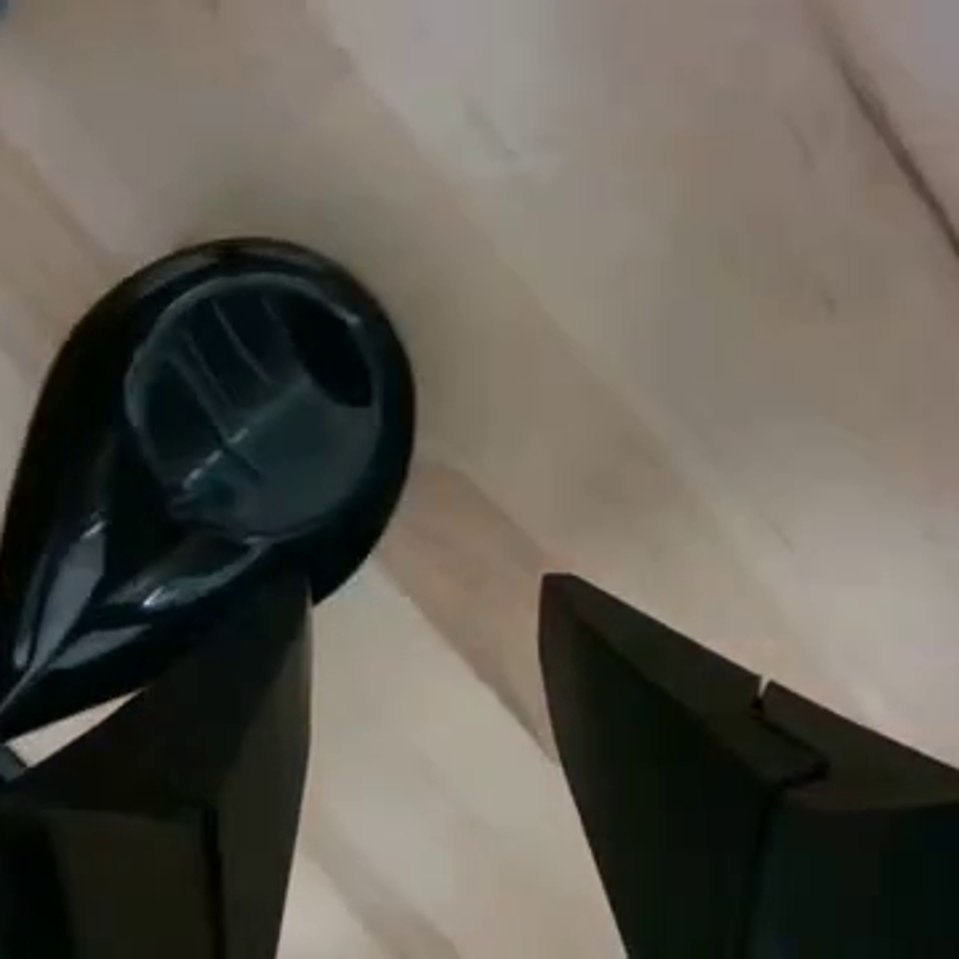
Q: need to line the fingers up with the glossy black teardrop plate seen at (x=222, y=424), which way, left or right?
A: left
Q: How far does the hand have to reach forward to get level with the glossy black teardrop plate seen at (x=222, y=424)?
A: 21 mm
